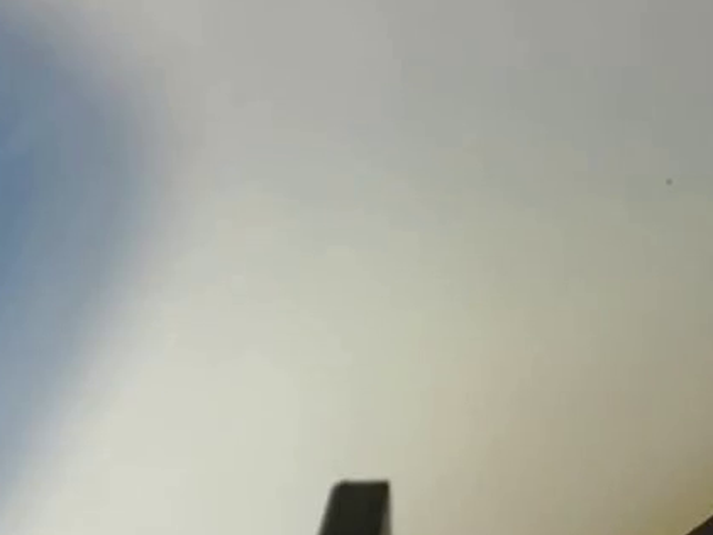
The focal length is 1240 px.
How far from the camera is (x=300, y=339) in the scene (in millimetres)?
418

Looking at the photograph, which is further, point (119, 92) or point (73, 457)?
point (73, 457)

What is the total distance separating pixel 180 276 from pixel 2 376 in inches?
2.90

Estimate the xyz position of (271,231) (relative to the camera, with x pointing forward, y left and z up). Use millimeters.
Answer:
(406, 26, 11)

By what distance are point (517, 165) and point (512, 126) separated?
1.2cm

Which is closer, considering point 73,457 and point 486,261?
point 486,261

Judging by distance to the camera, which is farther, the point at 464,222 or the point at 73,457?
the point at 73,457

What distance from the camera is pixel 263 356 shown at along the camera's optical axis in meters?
0.422

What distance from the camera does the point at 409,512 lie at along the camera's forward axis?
43.5 centimetres

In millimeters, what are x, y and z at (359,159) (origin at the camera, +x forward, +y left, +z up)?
(395, -2, 33)

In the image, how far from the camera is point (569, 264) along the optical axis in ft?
1.305

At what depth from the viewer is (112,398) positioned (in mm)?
433

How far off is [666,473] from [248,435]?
14.5cm

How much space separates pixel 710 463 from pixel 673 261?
75 millimetres

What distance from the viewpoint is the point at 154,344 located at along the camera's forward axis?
425 mm

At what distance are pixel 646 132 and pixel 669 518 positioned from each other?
0.454ft

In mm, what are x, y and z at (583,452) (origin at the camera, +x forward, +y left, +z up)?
(419, -78, -64)

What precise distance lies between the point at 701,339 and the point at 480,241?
8.0 centimetres

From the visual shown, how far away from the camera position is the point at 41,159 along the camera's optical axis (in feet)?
1.339

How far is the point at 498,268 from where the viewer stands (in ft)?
1.316

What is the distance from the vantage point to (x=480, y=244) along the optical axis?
15.72 inches
